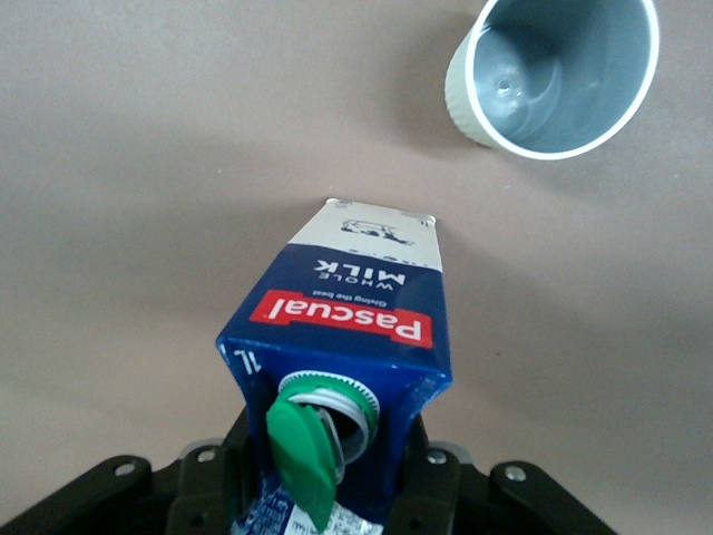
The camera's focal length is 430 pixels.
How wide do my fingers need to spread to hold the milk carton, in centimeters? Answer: I'd say 6.2cm.
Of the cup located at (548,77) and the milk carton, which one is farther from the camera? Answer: The cup is the farther one.
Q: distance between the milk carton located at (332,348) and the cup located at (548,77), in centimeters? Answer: Around 24.4cm.
